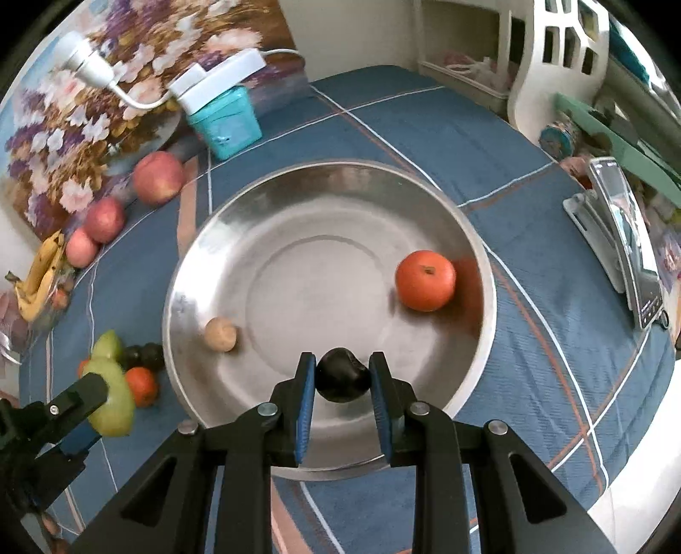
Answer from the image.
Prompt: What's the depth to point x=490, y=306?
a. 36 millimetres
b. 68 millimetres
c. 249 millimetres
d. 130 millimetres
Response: d

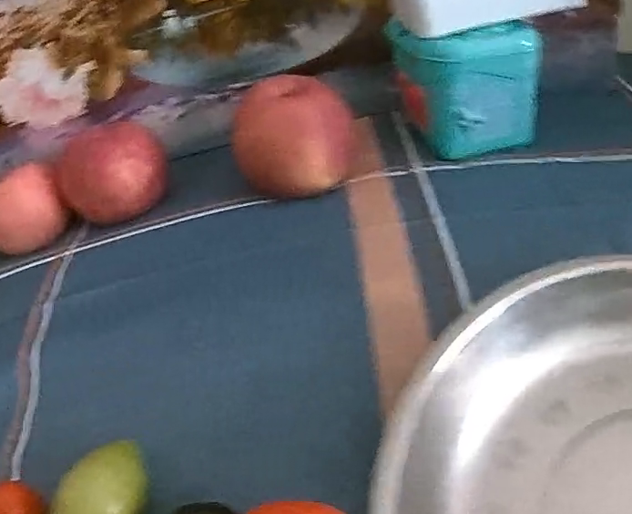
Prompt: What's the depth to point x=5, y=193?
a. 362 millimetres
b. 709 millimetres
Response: a

